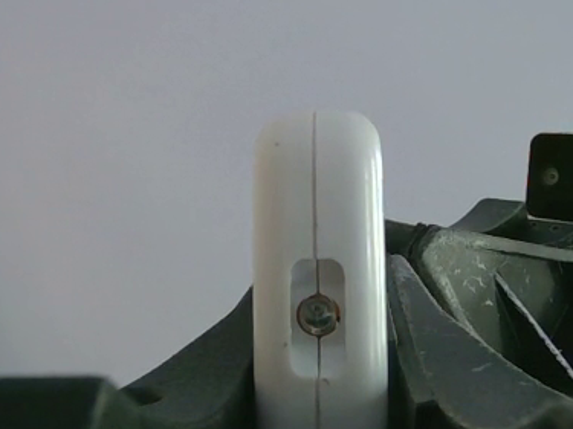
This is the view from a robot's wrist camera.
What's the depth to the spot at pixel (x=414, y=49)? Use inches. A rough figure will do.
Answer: 34
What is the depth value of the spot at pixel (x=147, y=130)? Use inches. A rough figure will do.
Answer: 33
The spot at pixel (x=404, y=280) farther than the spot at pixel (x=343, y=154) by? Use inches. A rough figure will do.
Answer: 2
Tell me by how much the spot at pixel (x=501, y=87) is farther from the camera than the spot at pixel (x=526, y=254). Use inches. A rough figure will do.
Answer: 26
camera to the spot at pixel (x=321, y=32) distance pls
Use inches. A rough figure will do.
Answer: 34
